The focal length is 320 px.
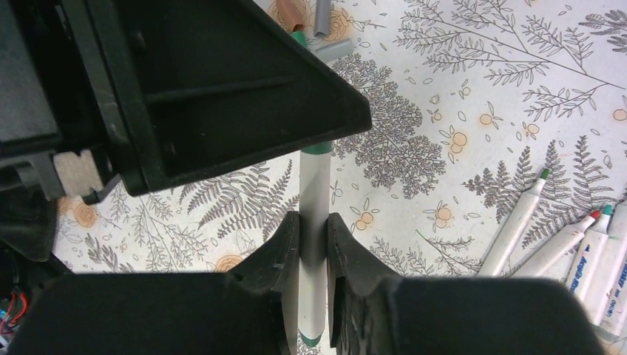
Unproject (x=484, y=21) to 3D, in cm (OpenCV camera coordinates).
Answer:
(12.9, -12.3, 24.4)

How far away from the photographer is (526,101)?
0.781 ft

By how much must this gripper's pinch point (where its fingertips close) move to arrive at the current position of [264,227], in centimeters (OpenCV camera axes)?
(-4.6, 2.3, 13.6)

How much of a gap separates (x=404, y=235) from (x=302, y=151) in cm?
15.8

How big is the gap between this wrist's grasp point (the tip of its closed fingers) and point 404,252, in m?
0.138

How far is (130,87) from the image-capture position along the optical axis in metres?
0.075

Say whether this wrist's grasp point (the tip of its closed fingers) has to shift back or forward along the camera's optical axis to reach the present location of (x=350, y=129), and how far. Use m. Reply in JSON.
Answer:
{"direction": "back", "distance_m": 0.029}

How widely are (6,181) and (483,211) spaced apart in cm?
42.5

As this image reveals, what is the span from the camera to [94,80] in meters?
0.072

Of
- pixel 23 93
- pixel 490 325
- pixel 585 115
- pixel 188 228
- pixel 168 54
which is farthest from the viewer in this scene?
pixel 188 228

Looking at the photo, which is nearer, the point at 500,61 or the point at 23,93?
the point at 23,93

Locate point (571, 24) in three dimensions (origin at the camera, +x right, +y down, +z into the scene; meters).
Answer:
(0.186, -0.115, 0.231)

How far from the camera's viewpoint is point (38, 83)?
6.3 cm

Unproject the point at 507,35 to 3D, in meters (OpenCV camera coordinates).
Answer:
(0.145, -0.110, 0.240)

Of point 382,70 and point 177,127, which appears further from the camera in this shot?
point 382,70

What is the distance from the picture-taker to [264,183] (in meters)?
0.285

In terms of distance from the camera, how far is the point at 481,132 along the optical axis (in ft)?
0.805

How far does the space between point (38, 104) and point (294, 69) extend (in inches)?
2.71

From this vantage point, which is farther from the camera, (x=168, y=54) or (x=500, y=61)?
(x=500, y=61)

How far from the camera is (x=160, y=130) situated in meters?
0.089

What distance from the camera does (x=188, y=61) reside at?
0.301ft

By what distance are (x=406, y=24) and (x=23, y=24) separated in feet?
0.827

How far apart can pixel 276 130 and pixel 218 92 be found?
0.022 m

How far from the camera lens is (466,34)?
0.246 metres

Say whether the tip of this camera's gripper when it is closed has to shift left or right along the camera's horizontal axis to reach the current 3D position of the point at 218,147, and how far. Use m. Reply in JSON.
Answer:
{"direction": "left", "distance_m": 0.029}

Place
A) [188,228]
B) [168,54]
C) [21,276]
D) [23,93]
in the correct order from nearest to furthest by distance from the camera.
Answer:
[23,93], [168,54], [188,228], [21,276]

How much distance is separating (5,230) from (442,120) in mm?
425
